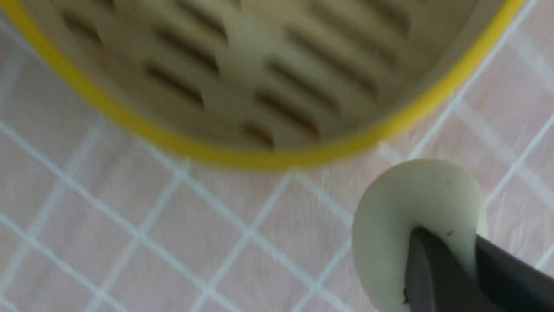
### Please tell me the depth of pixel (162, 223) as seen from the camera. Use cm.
~22.3 cm.

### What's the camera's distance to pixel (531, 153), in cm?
~22.0 cm.

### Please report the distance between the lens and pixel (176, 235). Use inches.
~8.8 in.

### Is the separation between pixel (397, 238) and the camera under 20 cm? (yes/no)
Yes.

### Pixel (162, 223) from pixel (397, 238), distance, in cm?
~15.1 cm.

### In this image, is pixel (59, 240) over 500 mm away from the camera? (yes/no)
No.

